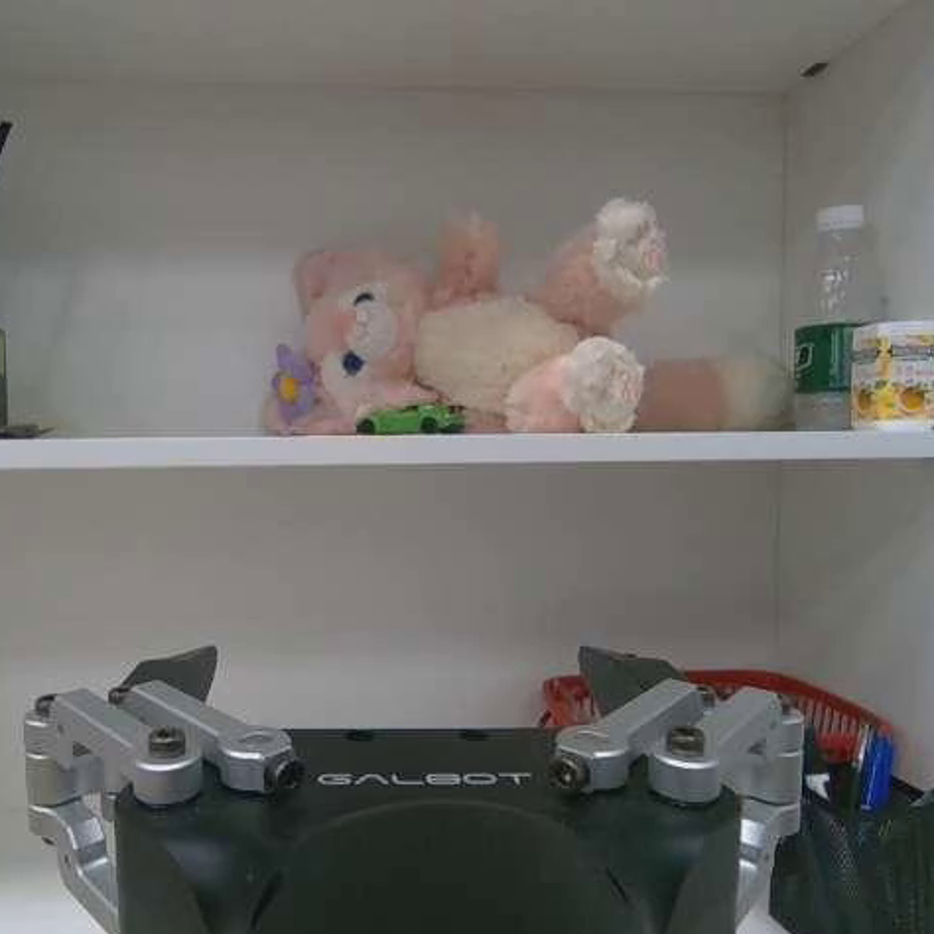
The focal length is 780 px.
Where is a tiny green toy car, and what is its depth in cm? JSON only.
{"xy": [416, 418], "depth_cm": 55.5}
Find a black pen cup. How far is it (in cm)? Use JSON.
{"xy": [860, 848], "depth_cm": 48.8}
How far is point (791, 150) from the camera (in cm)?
72.7
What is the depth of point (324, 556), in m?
0.728
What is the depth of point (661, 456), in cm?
50.0
